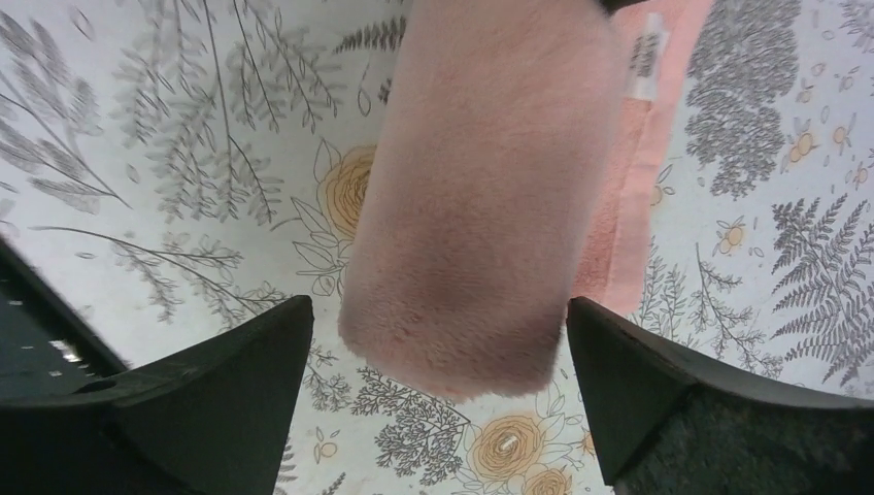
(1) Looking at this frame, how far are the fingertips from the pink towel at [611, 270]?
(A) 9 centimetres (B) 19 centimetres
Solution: A
